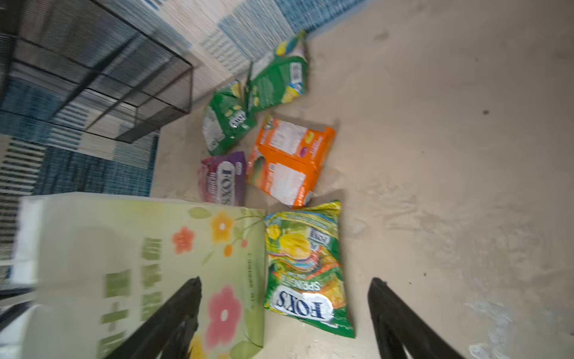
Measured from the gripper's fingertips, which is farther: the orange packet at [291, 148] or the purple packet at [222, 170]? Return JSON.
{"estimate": "purple packet"}
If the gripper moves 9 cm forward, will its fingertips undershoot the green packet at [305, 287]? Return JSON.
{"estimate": true}
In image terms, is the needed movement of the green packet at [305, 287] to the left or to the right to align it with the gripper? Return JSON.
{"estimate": "left"}
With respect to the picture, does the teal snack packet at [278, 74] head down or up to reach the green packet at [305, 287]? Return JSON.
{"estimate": "down"}
